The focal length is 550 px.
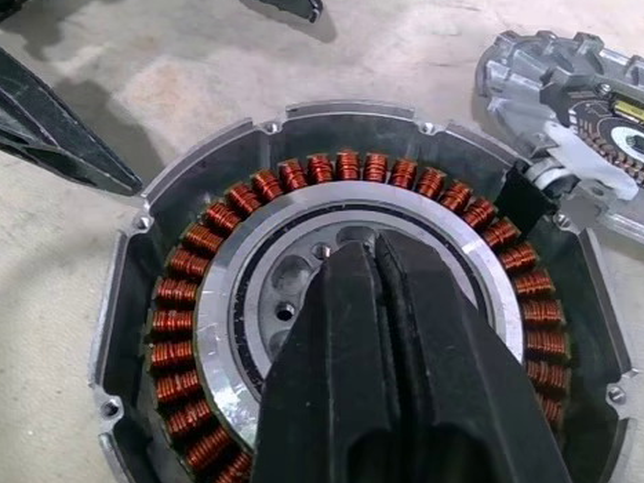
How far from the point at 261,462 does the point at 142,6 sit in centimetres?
15.8

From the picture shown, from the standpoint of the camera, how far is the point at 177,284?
0.11 metres

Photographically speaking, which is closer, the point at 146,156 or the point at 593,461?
the point at 593,461

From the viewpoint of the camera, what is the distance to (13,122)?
0.10 meters

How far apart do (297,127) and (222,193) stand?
0.02 m

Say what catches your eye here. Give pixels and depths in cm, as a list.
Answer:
- grey notched disc (641, 156): 13.6 cm
- round grey copper-wound motor housing (164, 293): 10.4 cm

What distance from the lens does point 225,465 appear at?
0.09 m

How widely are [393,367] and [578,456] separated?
0.190 ft

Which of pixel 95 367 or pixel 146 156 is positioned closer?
pixel 95 367

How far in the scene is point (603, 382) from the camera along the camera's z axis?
0.345ft

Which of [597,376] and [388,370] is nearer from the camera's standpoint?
[388,370]

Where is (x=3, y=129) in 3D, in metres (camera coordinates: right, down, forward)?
(-0.063, -0.022, 0.105)

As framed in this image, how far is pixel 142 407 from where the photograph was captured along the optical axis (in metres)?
0.10

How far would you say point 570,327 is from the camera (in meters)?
0.11

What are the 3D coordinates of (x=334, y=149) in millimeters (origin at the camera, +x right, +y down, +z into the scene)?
(3, -22, 131)

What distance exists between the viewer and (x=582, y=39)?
0.15 m

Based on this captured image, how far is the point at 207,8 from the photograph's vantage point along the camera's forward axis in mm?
171

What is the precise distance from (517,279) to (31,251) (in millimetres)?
111
